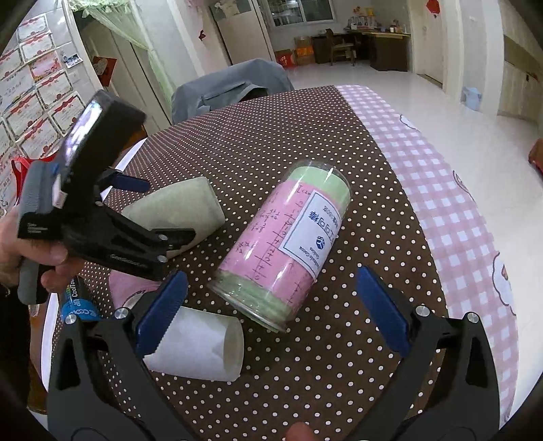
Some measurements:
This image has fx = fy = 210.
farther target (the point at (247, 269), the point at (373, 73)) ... point at (373, 73)
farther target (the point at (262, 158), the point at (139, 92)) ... point at (139, 92)
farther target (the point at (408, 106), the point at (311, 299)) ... point at (408, 106)
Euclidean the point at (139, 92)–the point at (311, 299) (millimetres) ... 2455
